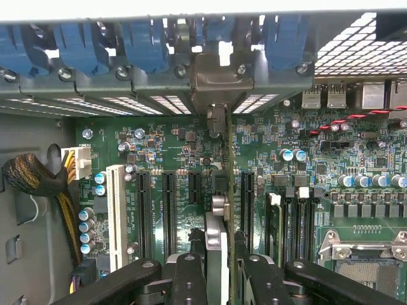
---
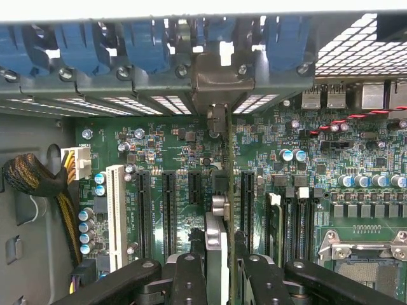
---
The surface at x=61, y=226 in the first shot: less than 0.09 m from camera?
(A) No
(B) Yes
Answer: A
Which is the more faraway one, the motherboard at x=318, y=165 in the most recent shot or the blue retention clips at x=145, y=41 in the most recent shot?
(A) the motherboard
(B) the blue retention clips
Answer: A
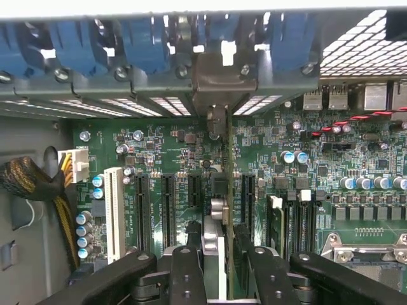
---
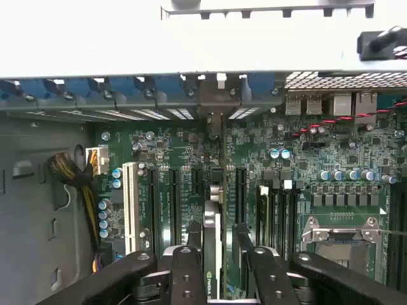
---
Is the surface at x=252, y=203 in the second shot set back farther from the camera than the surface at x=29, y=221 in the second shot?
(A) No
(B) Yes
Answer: B
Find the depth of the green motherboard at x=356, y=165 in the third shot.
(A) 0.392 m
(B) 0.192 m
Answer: B
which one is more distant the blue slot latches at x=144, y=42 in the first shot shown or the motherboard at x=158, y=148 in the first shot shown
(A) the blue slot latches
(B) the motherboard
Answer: B
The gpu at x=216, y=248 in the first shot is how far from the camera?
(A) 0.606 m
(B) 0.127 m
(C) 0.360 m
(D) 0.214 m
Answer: B
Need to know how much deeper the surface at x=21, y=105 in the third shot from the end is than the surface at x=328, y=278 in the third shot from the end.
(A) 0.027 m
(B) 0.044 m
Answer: A
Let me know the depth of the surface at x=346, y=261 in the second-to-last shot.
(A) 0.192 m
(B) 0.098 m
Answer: A
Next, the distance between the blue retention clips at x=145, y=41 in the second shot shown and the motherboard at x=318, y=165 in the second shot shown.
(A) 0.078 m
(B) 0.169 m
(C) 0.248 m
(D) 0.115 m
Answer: B
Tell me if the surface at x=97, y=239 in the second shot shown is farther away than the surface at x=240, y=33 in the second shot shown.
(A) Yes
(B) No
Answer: A
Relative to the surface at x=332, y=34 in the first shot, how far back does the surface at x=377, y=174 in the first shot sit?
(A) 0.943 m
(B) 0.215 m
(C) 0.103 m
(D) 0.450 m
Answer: C
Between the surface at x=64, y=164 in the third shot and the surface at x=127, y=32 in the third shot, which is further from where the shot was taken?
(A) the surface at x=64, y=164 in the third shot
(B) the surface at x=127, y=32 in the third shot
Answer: A
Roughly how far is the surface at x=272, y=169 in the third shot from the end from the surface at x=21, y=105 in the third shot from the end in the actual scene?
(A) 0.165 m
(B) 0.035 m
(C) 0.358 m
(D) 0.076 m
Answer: A
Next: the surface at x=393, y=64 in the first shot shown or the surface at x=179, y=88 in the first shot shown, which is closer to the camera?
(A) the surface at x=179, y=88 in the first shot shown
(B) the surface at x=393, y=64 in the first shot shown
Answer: A
